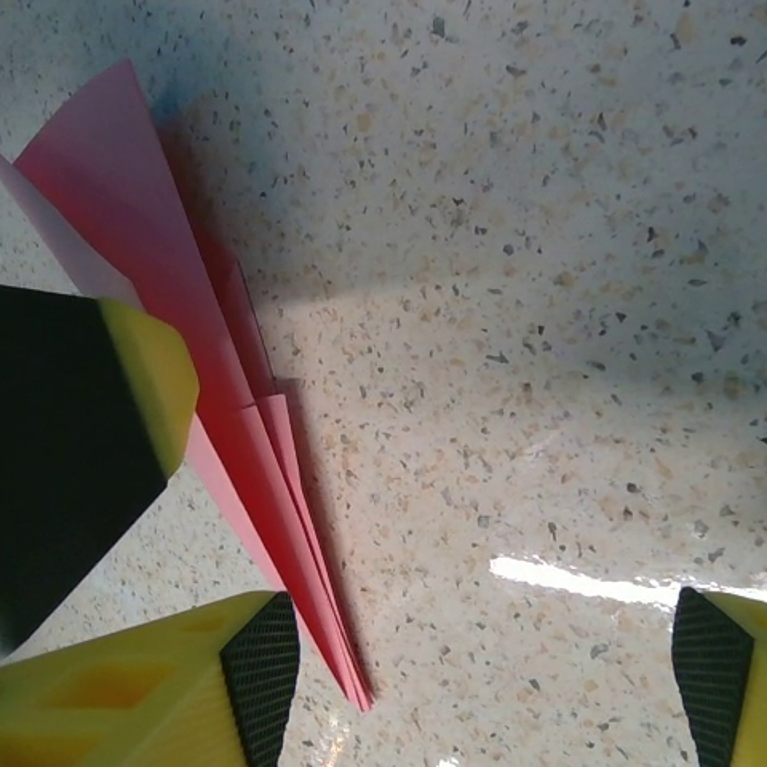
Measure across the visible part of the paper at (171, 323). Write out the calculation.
True size ≈ 19.1 cm
Edges: (58, 112), (370, 692)
Size in pixels = √((370 − 58)² + (692 − 112)²) = 659 px
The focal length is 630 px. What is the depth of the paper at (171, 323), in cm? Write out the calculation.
Depth = focal length × true size ÷ size in pixels = 630 × 19.1 ÷ 659 = 18.3 cm
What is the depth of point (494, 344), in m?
0.13
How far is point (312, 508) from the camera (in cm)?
17.9
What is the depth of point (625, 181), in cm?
11.1
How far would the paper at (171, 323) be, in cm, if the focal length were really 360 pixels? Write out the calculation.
Depth = focal length × true size ÷ size in pixels = 360 × 19.1 ÷ 659 = 10.4 cm
